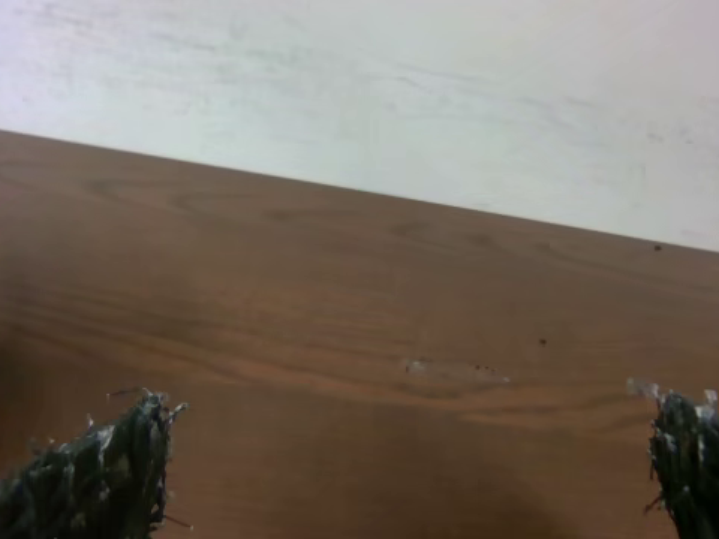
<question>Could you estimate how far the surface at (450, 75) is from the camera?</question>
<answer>52.7 centimetres</answer>
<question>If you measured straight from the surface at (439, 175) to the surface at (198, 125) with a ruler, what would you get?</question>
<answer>29.3 centimetres</answer>
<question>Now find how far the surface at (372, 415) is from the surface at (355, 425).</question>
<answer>1.4 centimetres</answer>
